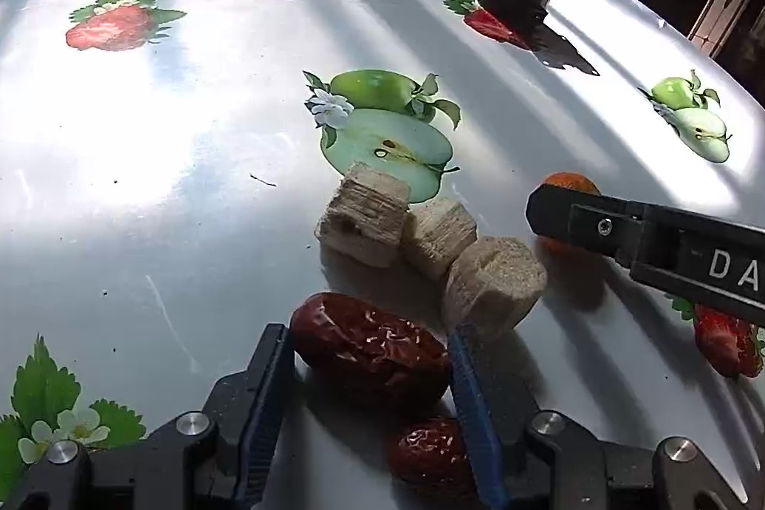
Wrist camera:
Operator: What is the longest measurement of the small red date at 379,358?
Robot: 1.8 inches
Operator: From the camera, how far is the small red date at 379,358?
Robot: 4.3 inches
